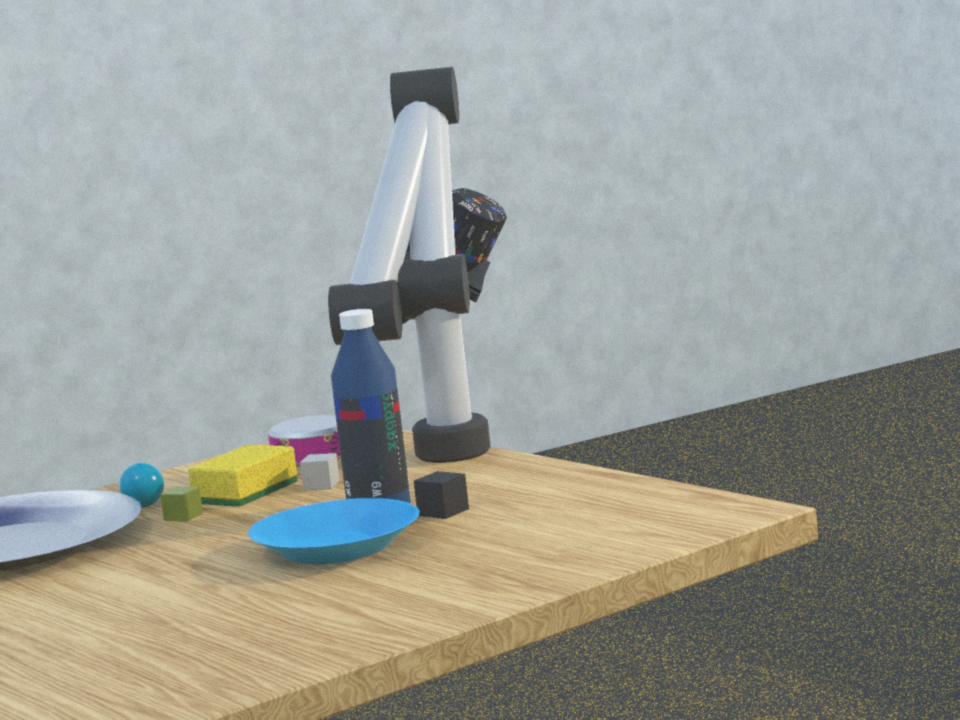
The camera depth at the sponge near (244, 474) is 2.16 meters.
The block near (319, 471) lies at roughly 2.18 meters from the camera.
From the bottle near (368, 414) to the ball near (142, 483) it is 0.26 meters.
The bottle near (368, 414) has a depth from the camera of 2.05 meters.
The camera is separated from the ball near (142, 483) by 2.17 meters.
Between point (450, 489) and point (476, 294), the one lying at greater depth is point (476, 294).
In camera coordinates, point (328, 519) has a depth of 2.02 meters.
